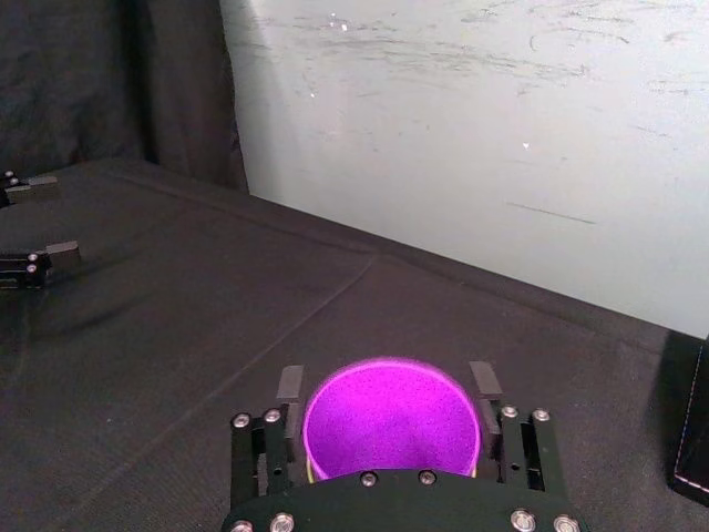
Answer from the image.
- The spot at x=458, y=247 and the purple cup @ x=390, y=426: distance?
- A straight line from the spot at x=458, y=247 to the purple cup @ x=390, y=426 would be 57.9 cm long.
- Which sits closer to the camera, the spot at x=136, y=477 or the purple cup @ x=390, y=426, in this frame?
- Of the two, the spot at x=136, y=477 and the purple cup @ x=390, y=426, the one nearest the camera is the purple cup @ x=390, y=426.
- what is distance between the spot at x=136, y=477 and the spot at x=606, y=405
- Between the spot at x=136, y=477 and the spot at x=606, y=405, the distance is 29.1 cm.
